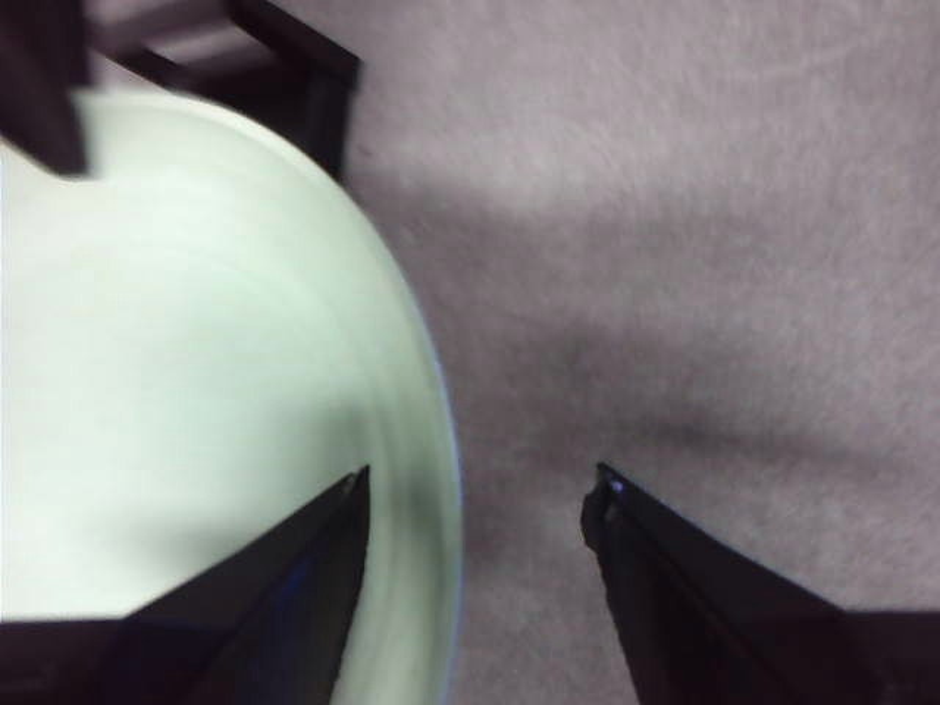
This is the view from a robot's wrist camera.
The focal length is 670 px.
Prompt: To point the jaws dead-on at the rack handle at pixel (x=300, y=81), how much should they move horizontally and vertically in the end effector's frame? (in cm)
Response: left: 9.0 cm and up: 8.2 cm

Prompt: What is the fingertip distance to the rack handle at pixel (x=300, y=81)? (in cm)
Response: roughly 27.2 cm

